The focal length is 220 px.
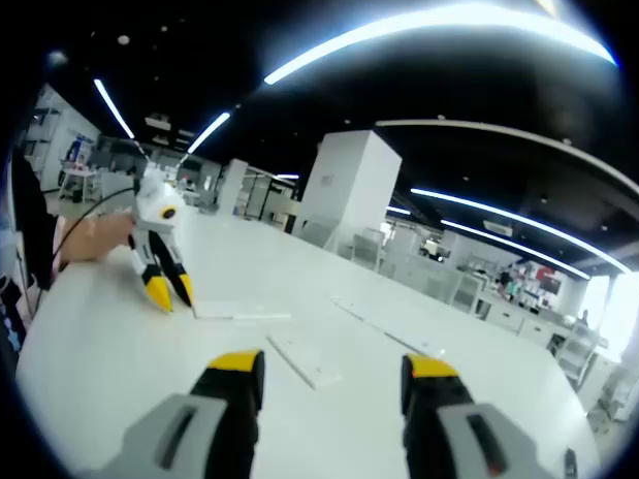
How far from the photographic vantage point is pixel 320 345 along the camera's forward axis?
0.285 metres

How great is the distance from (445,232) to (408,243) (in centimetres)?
302.9

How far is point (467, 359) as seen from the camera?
1.009 ft

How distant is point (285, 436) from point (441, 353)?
0.338m

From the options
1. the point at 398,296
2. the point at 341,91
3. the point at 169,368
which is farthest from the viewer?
the point at 341,91

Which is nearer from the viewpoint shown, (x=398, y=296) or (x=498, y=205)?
(x=398, y=296)

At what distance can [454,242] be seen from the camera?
4429 mm

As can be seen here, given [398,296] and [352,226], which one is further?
[352,226]

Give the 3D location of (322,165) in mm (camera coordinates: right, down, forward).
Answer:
(40, -1133, 3200)

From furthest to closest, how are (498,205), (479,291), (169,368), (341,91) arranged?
(498,205)
(341,91)
(479,291)
(169,368)

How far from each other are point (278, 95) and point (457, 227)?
4687 millimetres

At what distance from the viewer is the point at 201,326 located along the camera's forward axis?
0.777 ft

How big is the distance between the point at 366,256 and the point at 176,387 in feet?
7.706

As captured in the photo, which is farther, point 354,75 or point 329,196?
point 329,196

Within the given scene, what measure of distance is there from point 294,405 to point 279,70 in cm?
263.5

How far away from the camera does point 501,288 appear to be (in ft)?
11.861

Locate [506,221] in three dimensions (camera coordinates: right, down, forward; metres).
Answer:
(4.075, -0.486, 3.454)

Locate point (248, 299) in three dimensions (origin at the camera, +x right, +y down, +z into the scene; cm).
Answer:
(-12.8, 10.6, 36.3)

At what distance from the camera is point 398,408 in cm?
17.6

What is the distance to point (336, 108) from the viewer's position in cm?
273.9

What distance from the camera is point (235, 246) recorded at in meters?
0.734

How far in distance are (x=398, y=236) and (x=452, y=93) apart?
1832 mm

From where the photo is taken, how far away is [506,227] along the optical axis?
3480 millimetres
